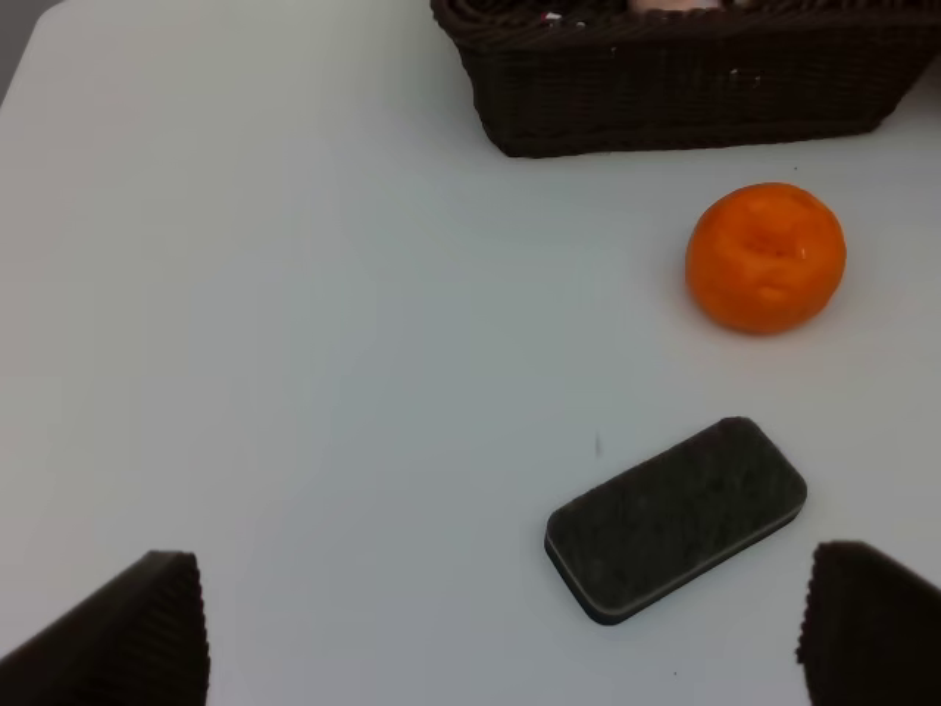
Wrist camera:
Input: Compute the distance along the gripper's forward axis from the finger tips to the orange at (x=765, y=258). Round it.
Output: 0.30 m.
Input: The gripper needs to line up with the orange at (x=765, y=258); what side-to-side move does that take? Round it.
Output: 0.13 m right.
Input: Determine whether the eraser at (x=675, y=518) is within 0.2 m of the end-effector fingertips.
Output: No.
